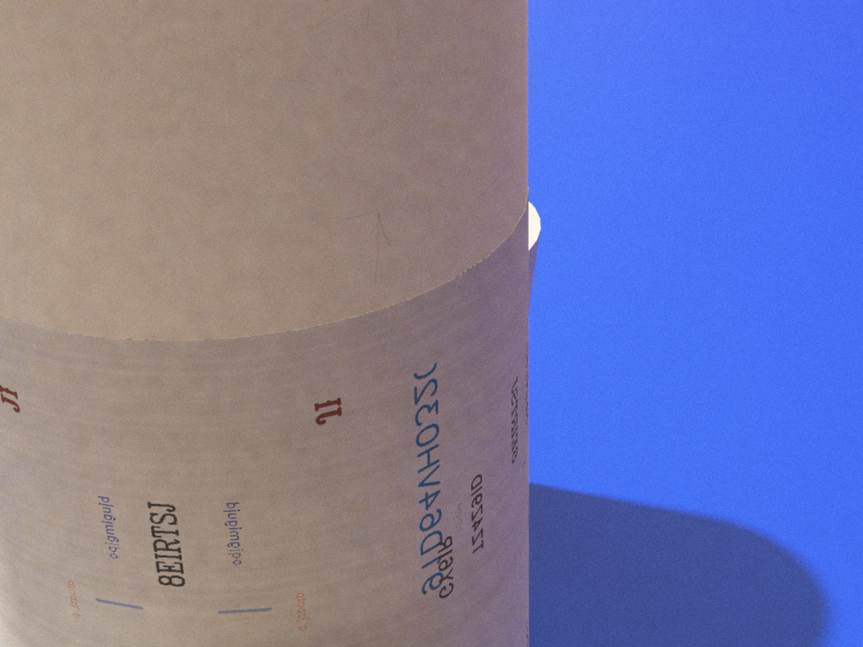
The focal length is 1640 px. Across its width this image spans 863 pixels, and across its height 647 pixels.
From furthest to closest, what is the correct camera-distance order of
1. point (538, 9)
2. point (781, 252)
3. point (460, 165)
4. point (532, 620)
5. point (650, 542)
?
point (538, 9)
point (781, 252)
point (650, 542)
point (532, 620)
point (460, 165)

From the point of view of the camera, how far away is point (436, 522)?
22.8 cm

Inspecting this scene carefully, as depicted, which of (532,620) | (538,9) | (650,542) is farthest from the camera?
(538,9)

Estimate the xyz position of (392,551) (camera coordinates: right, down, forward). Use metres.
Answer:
(-0.005, 0.031, 0.224)

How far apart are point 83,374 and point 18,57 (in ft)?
0.14

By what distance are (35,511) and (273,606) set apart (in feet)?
0.11

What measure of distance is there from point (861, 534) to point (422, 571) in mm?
221

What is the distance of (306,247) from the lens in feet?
0.65

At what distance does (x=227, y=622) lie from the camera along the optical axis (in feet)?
0.73

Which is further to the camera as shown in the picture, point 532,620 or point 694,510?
point 694,510

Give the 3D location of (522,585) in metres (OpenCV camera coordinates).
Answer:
(0.014, 0.042, 0.260)

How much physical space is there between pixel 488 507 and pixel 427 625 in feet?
0.06

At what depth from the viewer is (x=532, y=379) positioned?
1.610ft

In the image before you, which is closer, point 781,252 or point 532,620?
point 532,620

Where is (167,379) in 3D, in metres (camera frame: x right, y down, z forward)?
(-0.033, 0.007, 0.203)

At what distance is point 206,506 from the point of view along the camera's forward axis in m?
0.21

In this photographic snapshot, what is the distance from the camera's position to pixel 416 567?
228 millimetres

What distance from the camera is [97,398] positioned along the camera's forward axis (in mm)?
206

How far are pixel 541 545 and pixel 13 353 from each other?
23.1 centimetres

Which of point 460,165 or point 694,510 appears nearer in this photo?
point 460,165

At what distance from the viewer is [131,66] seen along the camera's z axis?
7.22 inches

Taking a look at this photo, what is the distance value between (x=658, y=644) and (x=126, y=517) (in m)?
0.20

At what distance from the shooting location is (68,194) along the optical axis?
0.19 meters
